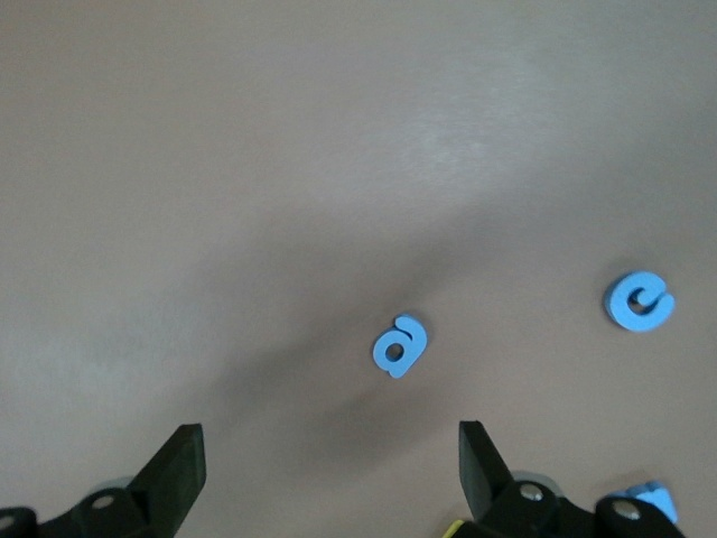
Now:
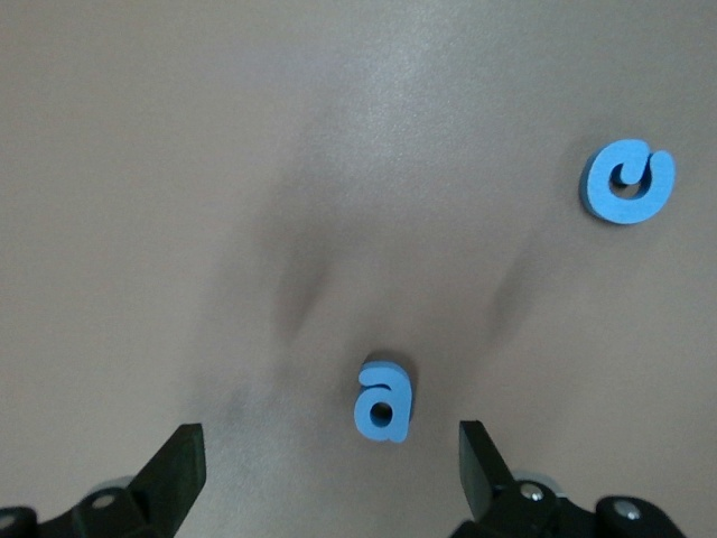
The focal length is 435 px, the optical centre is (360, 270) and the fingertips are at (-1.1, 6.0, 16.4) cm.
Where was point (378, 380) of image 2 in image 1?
[404, 327]
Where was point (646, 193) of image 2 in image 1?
[650, 314]
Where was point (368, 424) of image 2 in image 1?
[381, 354]
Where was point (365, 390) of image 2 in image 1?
[392, 330]
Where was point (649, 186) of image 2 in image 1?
[653, 310]
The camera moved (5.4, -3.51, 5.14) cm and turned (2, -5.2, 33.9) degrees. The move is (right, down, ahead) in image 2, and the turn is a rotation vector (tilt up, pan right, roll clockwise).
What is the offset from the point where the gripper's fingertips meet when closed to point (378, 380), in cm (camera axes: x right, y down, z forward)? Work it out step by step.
Match in image 1: (404, 327)
Lens distortion: small
Without the rotation = (404, 327) rotated by (-2, 5.2, -33.9) degrees = (472, 296)
Disparity in x = 472 - 378 = 94 px
Pixels from centre = 472 - 360 = 112 px
Depth = (focal length × move right - pixels from centre × move ahead) / disparity = (435 × 5.4 - 112 × 5.14) / 94 = (2349 - 575.68) / 94 = 1773.32 / 94 = 18.9 cm
Right of the camera = (x - centre x) × depth / focal length = (378 - 360) × 18.9 / 435 = 0.8 cm
Down from the camera = (y - centre y) × depth / focal length = (380 - 270) × 18.9 / 435 = 4.8 cm
From the fingertips = (right, down, depth) - fingertips = (0.8, 4.8, 18.9) - (-1.1, 6.0, 16.4) = (1.9, -1.2, 2.5) cm
Is that point where the fingertips would close? no
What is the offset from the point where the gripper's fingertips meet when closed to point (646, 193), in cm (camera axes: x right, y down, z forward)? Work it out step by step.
Match in image 1: (650, 314)
Lens distortion: small
Without the rotation = (650, 314) rotated by (-2, 5.2, -33.9) degrees = (685, 140)
Disparity in y = 140 - 193 = -53 px
Pixels from centre = 140 - 270 = -130 px
Depth = (focal length × move down - pixels from centre × move ahead) / disparity = (435 × (-3.51) - (-130) × 5.14) / (-53) = (-1526.85 - (-668.2)) / (-53) = -858.65 / (-53) = 16.2 cm
Right of the camera ≈ 10.8 cm
Down from the camera ≈ -2.9 cm
From the fingertips = (right, down, depth) - fingertips = (10.8, -2.9, 16.2) - (-1.1, 6.0, 16.4) = (11.9, -8.9, -0.2) cm
Is that point where the fingertips would close? no
